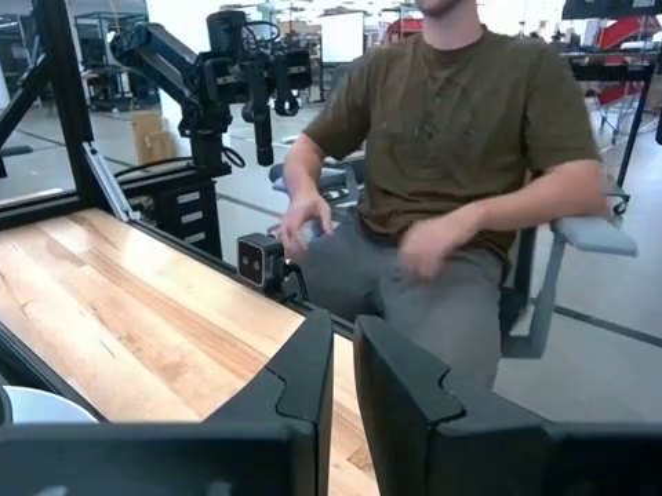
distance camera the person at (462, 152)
73.4 cm

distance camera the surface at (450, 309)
68.6 cm

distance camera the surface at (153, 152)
340.6 cm

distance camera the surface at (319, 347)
8.3 cm

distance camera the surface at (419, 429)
6.3 cm

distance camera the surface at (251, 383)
6.7 cm

